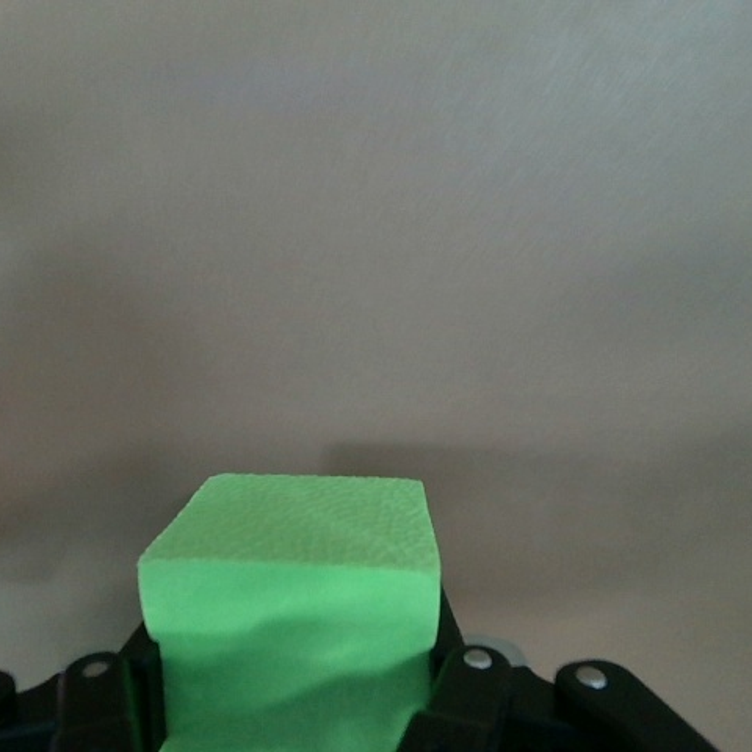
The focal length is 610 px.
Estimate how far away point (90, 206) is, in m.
0.216
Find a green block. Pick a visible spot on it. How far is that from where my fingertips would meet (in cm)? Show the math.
Where the fingertips would meet: pixel (307, 599), depth: about 16.4 cm
Green block: pixel (289, 586), depth: about 12.0 cm
Forward = object depth - fingertip depth = 12.0 - 16.4 = -4.4 cm
Right of the fingertips: about -0.1 cm
Down from the fingertips: about -1.8 cm
Total distance = sqrt(forward^2 + right^2 + down^2) = sqrt((-4.4)^2 + (-0.1)^2 + (-1.8)^2) = 4.8 cm
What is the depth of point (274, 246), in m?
0.211
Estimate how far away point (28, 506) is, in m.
0.239
